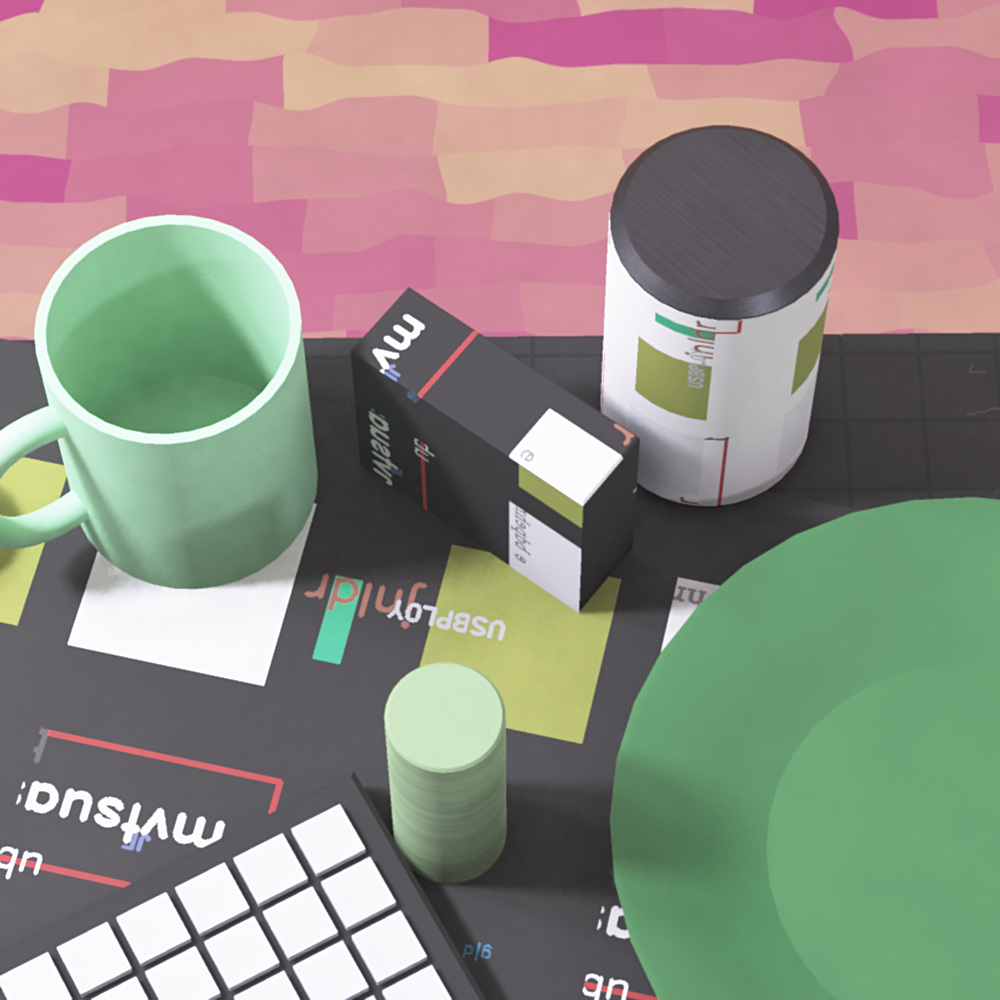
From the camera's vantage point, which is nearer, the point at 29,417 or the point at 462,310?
the point at 29,417

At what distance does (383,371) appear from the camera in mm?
989

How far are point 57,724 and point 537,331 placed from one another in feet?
2.865

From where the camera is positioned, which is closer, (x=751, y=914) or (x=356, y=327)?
(x=751, y=914)

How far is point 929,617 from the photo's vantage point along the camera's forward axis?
3.348 ft

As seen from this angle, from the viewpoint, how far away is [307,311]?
73.44 inches

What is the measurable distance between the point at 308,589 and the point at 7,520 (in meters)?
0.096

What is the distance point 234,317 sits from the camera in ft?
3.377

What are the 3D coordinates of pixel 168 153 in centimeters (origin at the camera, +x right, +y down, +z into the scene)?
(-19.0, -19.9, 191.5)

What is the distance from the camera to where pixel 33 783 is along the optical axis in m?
1.006

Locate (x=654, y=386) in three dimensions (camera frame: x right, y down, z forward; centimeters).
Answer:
(4.6, -3.4, 98.9)

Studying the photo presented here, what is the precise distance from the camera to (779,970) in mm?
970

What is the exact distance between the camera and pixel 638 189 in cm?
95.9

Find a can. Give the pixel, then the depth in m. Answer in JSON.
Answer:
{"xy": [717, 310], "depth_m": 0.943}

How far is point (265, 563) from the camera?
3.405 ft

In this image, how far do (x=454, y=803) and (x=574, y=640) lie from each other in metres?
0.107

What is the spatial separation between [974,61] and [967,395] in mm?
912

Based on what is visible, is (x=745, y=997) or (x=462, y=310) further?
(x=462, y=310)
